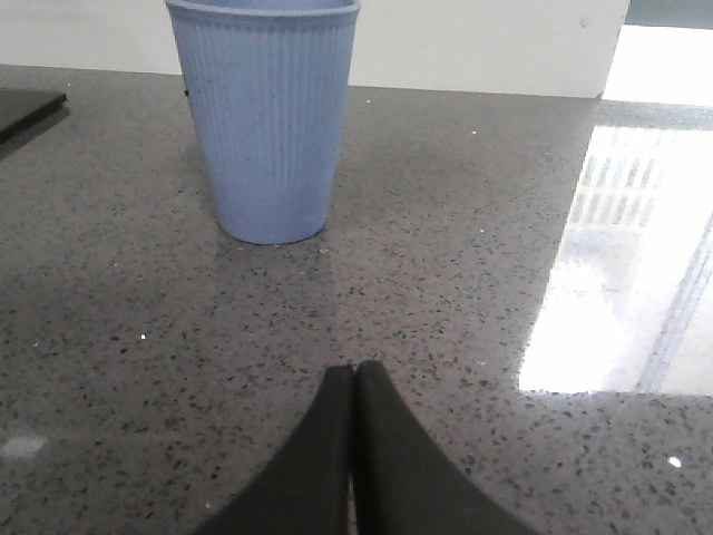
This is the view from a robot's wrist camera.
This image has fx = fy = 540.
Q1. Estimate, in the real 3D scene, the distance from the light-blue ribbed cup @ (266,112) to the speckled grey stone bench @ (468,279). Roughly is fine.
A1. 12 cm

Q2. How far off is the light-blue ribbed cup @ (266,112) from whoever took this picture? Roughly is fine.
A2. That's 23 cm.

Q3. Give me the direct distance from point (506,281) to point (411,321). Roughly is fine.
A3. 6 cm

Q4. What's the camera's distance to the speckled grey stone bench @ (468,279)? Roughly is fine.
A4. 26 cm, roughly.

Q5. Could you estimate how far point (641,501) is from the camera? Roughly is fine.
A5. Its depth is about 16 cm.

